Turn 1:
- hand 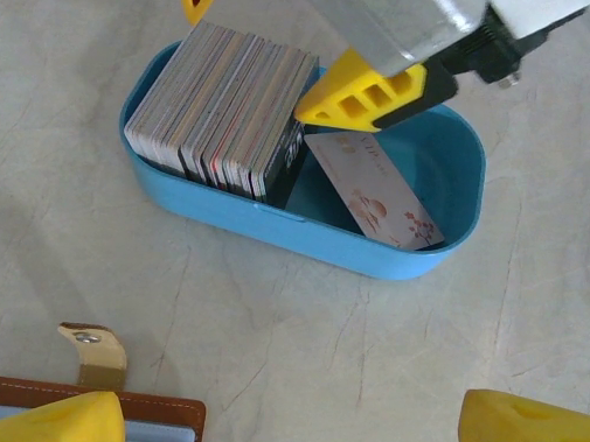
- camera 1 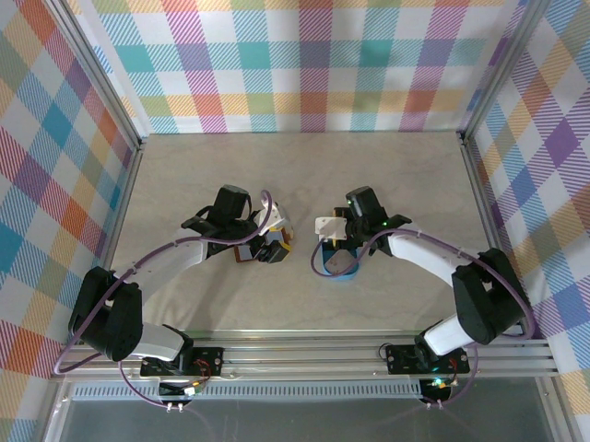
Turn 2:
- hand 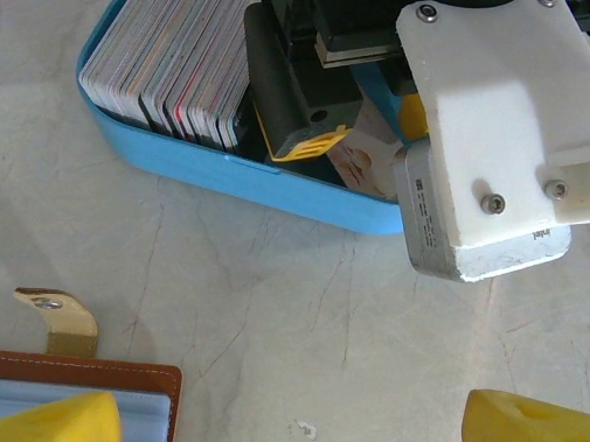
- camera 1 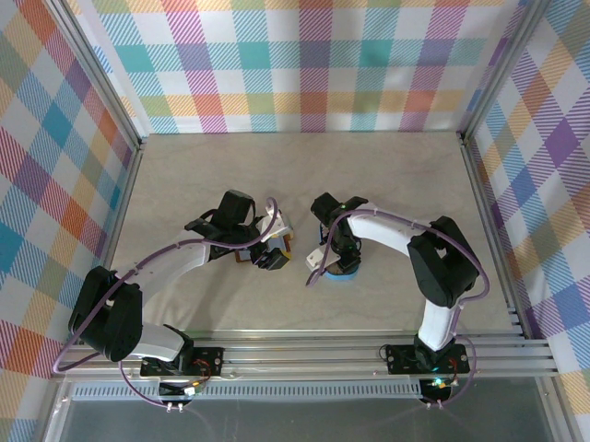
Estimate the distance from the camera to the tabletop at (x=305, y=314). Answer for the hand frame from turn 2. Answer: From where the picture was taken, the tabletop at (x=305, y=314) is about 0.22 m away.
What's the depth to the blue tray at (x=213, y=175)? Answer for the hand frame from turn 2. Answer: The image puts the blue tray at (x=213, y=175) at a depth of 0.22 m.
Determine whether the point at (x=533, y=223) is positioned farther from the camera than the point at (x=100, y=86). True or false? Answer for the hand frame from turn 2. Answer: False.
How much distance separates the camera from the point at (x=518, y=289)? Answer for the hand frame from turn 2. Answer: The camera is separated from the point at (x=518, y=289) by 0.24 m.
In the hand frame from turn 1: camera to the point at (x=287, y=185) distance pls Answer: From the lens, the point at (x=287, y=185) is about 0.25 m away.
